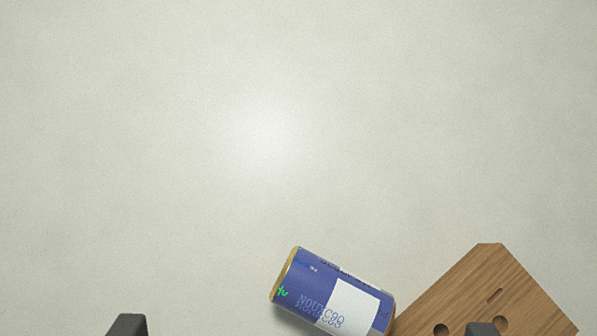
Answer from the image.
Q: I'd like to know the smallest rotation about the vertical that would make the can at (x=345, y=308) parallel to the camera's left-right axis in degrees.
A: 27
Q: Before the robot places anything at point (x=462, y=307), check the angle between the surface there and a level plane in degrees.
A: 0
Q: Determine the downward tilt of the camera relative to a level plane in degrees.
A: 79
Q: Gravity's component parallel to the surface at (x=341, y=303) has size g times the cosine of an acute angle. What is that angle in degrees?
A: 87
